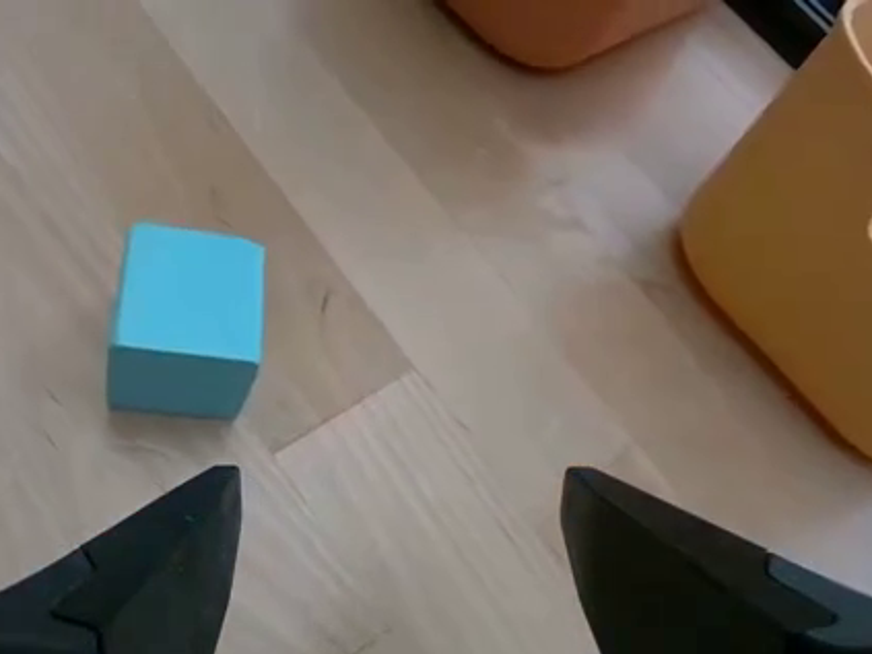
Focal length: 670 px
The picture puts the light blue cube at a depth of 5.3 inches.
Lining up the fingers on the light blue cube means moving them 1.6 inches left and 0.9 inches up.
